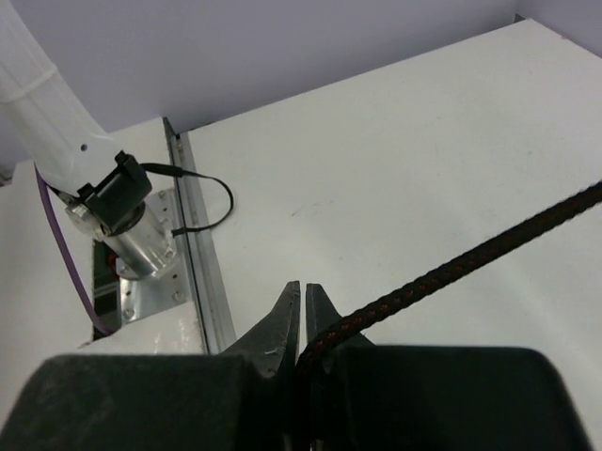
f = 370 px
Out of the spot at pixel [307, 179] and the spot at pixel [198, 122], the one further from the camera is the spot at pixel [198, 122].
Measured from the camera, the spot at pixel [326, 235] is 19 in away.
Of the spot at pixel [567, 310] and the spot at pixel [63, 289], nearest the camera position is the spot at pixel [567, 310].
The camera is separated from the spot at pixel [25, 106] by 11 in.
